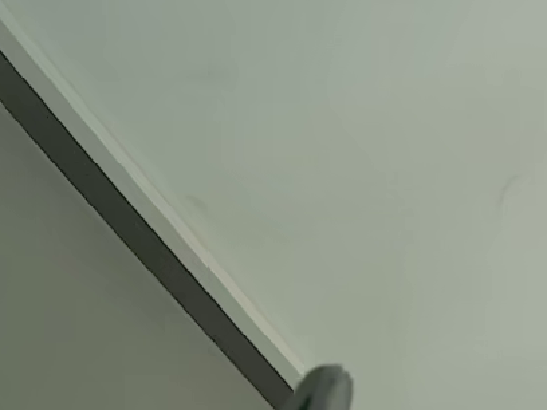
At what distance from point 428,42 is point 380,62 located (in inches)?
1.75

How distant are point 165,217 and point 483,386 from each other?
364mm

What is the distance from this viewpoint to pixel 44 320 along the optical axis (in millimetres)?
635

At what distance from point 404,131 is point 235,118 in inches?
6.10

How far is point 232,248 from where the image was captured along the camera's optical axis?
2.301 feet

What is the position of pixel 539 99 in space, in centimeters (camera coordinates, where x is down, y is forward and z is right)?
(-9.0, 52.3, 21.3)

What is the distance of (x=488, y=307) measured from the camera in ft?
2.007

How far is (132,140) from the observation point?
69.4 centimetres

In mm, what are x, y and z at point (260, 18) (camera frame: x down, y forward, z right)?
(-151, 596, -6)

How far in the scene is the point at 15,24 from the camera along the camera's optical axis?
0.688 metres

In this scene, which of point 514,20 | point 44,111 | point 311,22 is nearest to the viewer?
point 514,20

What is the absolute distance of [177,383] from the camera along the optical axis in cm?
69.3

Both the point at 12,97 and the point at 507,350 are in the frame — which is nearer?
the point at 507,350

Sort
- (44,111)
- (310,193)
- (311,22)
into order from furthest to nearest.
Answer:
(44,111), (310,193), (311,22)

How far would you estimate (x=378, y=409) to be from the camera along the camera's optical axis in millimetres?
715

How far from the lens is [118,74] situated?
2.202 feet

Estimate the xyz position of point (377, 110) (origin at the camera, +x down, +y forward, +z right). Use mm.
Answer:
(-82, 584, 89)

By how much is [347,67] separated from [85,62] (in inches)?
9.58

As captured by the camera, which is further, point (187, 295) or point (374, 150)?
point (187, 295)

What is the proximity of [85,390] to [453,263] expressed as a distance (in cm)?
35.0

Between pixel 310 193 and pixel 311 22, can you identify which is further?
pixel 310 193

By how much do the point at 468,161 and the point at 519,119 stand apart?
0.189 ft

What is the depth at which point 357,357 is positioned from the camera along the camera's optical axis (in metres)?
0.693
